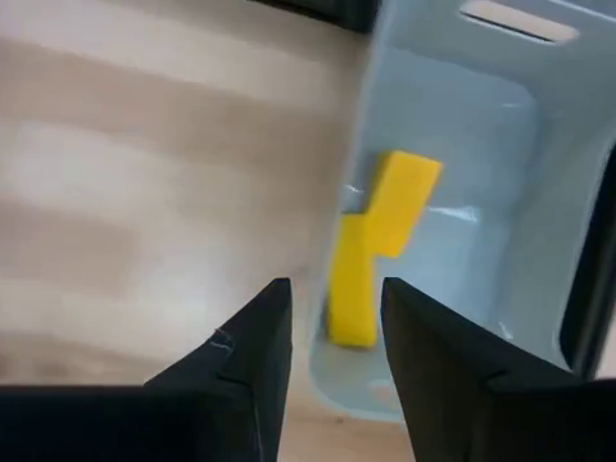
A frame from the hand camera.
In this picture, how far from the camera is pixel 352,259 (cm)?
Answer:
24.8 cm
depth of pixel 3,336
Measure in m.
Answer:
0.238 m
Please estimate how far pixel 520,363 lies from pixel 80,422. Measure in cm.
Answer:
6.0 cm
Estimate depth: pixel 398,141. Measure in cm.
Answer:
25.6 cm
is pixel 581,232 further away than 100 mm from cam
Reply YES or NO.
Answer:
YES
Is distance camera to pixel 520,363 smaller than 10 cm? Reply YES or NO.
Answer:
YES
